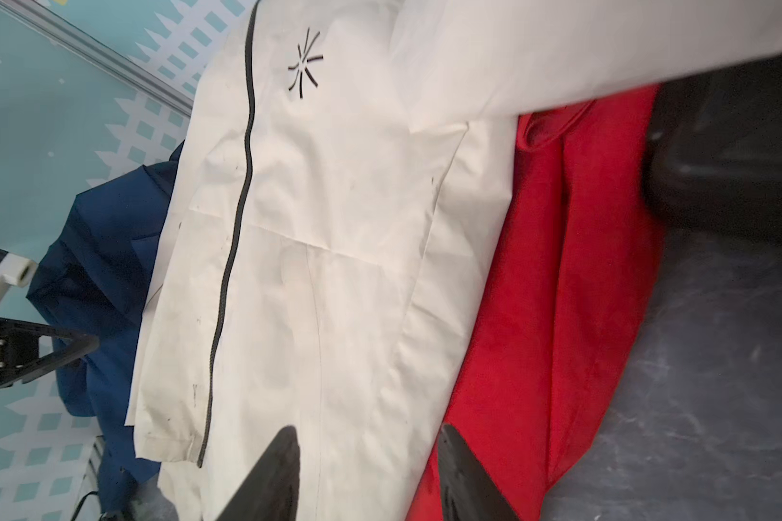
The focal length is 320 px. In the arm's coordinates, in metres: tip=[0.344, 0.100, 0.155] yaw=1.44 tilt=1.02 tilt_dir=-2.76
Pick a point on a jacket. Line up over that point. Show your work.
Jacket: pixel (340, 214)
Where the gripper would land: (489, 432)
Error right in the picture ≈ -0.073 m
Error up in the picture ≈ 0.127 m
Picture right, in the arm's axes = (cos(yaw), sin(yaw)) = (cos(1.44), sin(1.44)) = (0.130, 0.991)
Picture up, in the arm's axes = (-sin(yaw), cos(yaw)) = (-0.991, 0.130)
Move = error right × picture right + error up × picture up = -0.073 × (0.130, 0.991) + 0.127 × (-0.991, 0.130) = (-0.135, -0.056) m
Target = tip + move = (0.344, 0.100) + (-0.135, -0.056) = (0.209, 0.044) m
Distance to move = √((-0.135)² + (-0.056)²) = 0.146 m
Lined up to begin with (within 0.02 m)? 0.146 ≥ 0.02, so no
